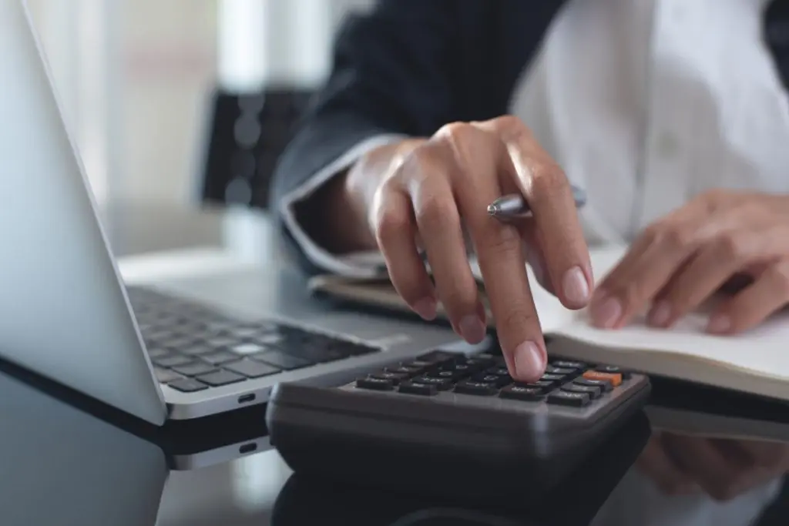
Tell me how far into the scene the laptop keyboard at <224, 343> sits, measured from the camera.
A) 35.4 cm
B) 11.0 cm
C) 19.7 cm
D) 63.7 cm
D) 63.7 cm
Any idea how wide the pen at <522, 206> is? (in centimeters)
1.0 cm.
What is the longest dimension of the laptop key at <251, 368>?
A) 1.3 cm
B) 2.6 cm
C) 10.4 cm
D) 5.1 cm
B) 2.6 cm
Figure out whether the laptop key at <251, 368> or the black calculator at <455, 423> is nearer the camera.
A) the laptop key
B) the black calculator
B) the black calculator
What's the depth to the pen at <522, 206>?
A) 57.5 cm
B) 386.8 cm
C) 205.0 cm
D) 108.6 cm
A) 57.5 cm
